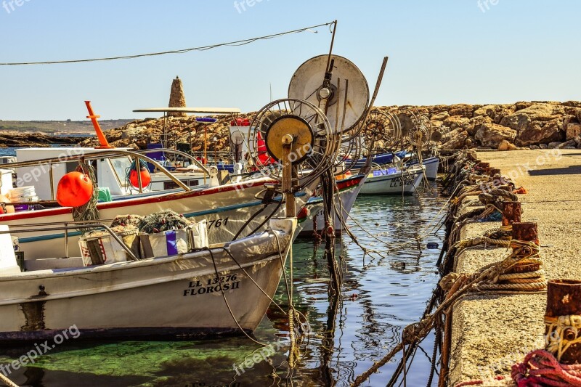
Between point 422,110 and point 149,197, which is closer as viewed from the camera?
point 149,197

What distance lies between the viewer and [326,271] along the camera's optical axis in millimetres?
14070

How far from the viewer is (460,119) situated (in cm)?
6219

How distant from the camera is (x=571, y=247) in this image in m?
7.61

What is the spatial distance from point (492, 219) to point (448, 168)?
31.7 meters

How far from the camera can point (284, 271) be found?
8688 mm

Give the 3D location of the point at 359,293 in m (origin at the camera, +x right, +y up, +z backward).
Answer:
(1.16, -1.69, -11.98)

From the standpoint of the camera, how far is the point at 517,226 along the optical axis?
213 inches

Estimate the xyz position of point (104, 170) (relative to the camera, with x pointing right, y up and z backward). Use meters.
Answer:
(-3.80, 0.46, -14.49)

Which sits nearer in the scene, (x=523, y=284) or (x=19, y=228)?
(x=523, y=284)

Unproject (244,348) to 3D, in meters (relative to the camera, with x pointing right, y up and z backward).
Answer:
(-0.56, -1.89, -8.68)

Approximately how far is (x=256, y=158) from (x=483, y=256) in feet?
11.2

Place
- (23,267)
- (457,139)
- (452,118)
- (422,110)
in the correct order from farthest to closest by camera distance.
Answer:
(422,110)
(452,118)
(457,139)
(23,267)

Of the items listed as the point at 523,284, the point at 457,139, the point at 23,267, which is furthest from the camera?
the point at 457,139

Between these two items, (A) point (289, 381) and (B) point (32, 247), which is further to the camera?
(B) point (32, 247)

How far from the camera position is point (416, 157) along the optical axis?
35969mm

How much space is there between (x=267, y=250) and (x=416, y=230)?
38.4ft

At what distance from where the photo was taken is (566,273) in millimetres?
6293

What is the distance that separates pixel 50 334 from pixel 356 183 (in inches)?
428

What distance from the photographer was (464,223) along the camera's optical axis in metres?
10.5

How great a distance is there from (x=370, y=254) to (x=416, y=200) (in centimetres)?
1361

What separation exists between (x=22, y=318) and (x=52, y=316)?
0.38m

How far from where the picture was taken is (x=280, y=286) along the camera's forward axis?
41.0 feet
